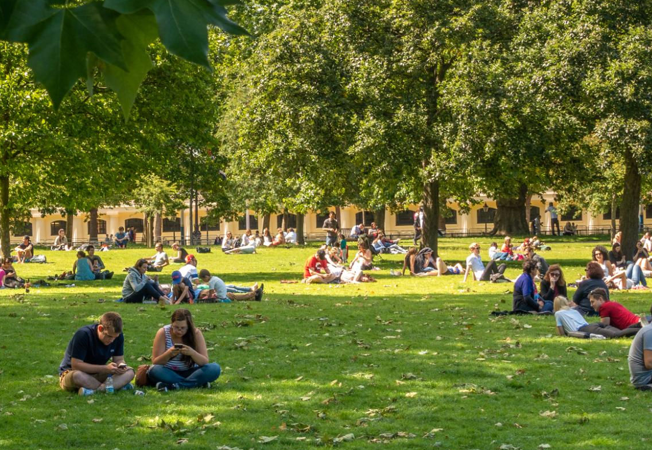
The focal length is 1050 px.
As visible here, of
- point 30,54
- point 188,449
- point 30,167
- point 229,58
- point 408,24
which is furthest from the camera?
point 229,58

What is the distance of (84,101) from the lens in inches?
1103

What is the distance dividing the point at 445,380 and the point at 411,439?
311 centimetres

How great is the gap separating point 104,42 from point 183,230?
72.7 m

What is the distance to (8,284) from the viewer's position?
26.0m

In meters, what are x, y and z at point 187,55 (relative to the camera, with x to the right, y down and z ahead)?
(-0.37, -0.46, 2.78)

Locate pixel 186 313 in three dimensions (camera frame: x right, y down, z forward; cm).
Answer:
(-154, 97, 1148)

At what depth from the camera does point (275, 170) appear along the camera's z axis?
3605cm

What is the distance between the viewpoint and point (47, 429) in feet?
29.8

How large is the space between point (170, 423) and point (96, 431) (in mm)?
702

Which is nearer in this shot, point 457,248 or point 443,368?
point 443,368

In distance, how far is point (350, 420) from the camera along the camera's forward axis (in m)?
9.71

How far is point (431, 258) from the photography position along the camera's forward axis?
32825mm

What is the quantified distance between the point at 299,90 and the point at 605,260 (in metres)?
13.8

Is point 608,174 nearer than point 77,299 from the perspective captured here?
No

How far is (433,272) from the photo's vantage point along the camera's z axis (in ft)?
105

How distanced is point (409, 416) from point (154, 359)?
312cm

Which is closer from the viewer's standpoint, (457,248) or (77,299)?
(77,299)

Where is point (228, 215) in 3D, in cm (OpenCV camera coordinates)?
(-555, -54, 5937)

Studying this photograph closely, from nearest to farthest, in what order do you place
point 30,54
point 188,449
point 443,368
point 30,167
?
1. point 30,54
2. point 188,449
3. point 443,368
4. point 30,167

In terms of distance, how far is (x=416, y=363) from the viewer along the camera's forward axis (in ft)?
43.4

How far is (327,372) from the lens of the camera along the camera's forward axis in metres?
12.5

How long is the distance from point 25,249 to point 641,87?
882 inches
